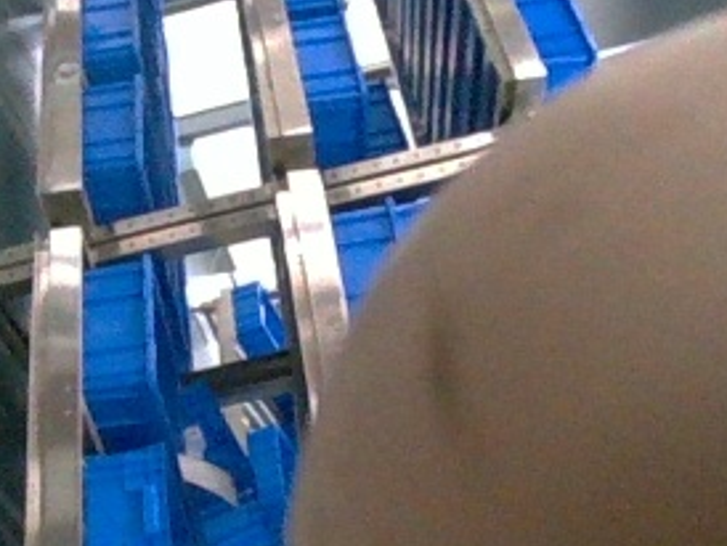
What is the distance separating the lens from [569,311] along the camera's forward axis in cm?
6.8

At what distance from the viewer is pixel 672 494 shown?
0.196 ft

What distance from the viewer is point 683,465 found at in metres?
0.060

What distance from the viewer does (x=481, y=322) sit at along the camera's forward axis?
72mm

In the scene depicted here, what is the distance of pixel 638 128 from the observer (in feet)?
0.238

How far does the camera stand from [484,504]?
0.067 meters

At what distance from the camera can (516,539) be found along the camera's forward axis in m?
0.064

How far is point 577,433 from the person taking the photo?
0.209 ft

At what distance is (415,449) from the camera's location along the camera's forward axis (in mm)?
73
